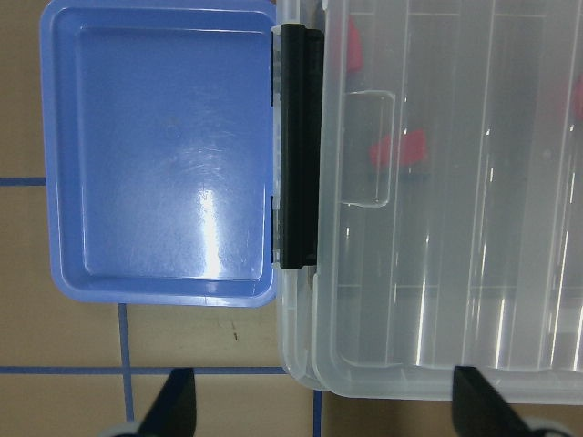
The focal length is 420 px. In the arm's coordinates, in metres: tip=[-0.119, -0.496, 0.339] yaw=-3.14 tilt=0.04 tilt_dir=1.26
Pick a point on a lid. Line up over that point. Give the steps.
Lid: at (157, 88)
Spot straight below the gripper: (312, 263)
Error right in the image ~ -0.170 m
Error up in the image ~ 0.159 m
Image right, in the arm's axes = (cos(yaw), sin(yaw)) = (cos(-3.14), sin(-3.14)) = (-1.000, -0.002)
Image up, in the arm's axes = (-sin(yaw), cos(yaw)) = (0.002, -1.000)
Move = error right * image right + error up * image up = -0.170 * (-1.000, -0.002) + 0.159 * (0.002, -1.000) = (0.170, -0.159) m
New position = tip + move = (-0.119, -0.496) + (0.170, -0.159) = (0.051, -0.655) m
Distance to move = sqrt(0.170**2 + (-0.159)**2) = 0.233 m
Lined up to begin with (within 0.02 m)? 0.233 >= 0.02, so no
